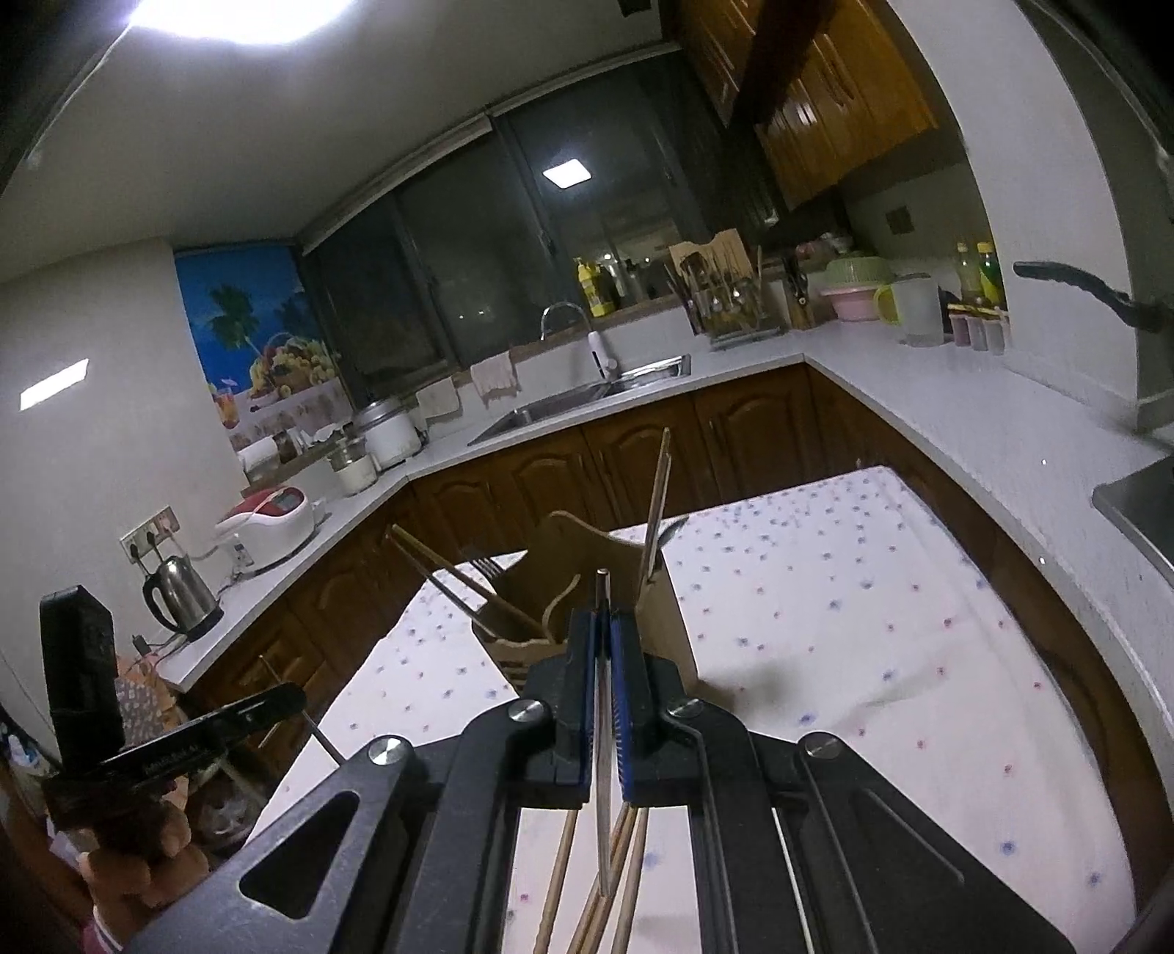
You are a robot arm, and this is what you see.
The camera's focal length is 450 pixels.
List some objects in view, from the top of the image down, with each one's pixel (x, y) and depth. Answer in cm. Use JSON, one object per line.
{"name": "yellow bottle", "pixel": [588, 274], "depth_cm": 162.3}
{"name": "white cloth", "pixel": [496, 373], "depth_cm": 189.0}
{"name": "white cloth", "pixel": [439, 398], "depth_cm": 199.5}
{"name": "metal sink", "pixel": [532, 413], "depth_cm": 173.1}
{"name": "white red rice cooker", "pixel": [391, 437], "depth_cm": 178.6}
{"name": "white red rice cooker", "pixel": [267, 526], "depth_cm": 105.4}
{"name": "brown cardboard box", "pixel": [555, 577], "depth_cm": 36.3}

